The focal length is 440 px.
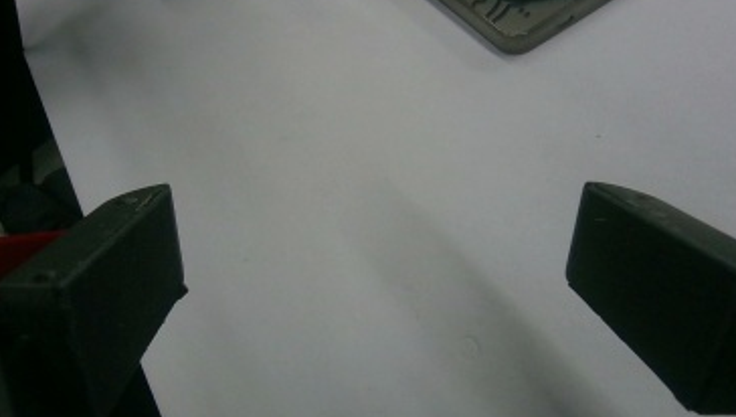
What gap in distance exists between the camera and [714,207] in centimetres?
14.2

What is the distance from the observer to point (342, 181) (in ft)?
0.61

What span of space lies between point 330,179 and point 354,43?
83mm

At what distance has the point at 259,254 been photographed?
0.18 m

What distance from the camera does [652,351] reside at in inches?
3.01

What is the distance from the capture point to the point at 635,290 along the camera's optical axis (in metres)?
0.08

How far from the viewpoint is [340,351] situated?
0.15 m

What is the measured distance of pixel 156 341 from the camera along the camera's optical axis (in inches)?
6.84

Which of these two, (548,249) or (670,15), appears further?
(670,15)

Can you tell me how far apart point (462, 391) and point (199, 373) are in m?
0.10

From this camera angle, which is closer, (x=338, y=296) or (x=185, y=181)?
(x=338, y=296)

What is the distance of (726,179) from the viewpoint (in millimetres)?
145

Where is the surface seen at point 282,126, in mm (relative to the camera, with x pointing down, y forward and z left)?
(-40, 214, 42)

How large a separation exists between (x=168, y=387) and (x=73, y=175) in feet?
0.51

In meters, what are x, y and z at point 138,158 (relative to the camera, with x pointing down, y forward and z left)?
(-0.027, 0.234, 0.126)

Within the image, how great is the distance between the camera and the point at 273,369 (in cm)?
15.5

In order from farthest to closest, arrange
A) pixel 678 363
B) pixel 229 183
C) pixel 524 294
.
pixel 229 183, pixel 524 294, pixel 678 363

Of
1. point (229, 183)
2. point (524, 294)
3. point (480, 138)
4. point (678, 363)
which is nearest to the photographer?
point (678, 363)

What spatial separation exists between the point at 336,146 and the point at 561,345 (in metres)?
0.12

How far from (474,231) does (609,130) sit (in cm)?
6.2

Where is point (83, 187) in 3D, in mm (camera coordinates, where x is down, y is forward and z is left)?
(-12, 238, 160)

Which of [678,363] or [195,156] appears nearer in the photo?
[678,363]
